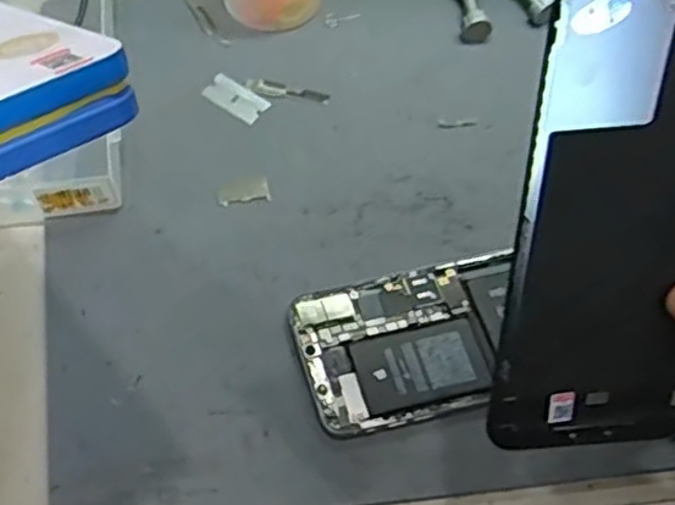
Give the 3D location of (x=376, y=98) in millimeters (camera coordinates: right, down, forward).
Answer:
(20, -90, 469)

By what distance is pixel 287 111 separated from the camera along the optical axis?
0.455 m

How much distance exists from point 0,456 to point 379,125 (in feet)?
0.918

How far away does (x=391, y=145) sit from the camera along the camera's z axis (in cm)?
45.0

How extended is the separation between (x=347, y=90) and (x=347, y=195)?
0.077m

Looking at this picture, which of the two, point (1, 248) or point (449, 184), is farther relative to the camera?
point (449, 184)

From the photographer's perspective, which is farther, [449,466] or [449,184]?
[449,184]

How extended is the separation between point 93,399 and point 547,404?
0.203m

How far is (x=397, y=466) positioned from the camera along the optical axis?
0.343m

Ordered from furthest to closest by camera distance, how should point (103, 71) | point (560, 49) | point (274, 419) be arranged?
1. point (274, 419)
2. point (560, 49)
3. point (103, 71)

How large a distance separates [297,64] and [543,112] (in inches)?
10.74

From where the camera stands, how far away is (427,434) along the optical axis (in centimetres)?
35.2

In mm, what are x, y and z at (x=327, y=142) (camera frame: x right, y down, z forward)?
(-8, -62, 445)

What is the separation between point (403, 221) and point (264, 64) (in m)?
0.139

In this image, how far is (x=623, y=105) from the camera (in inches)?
9.12

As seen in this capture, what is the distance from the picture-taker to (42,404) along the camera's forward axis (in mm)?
342

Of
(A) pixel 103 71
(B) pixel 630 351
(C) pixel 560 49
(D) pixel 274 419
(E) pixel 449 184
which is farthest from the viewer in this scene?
(E) pixel 449 184

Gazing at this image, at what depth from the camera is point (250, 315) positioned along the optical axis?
0.375m

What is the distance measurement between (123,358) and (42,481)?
7.2cm

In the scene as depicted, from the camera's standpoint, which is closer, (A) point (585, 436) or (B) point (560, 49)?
(B) point (560, 49)

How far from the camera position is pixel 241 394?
1.160 feet

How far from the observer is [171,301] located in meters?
0.376

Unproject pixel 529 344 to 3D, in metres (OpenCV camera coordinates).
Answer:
(0.062, 0.032, 0.260)
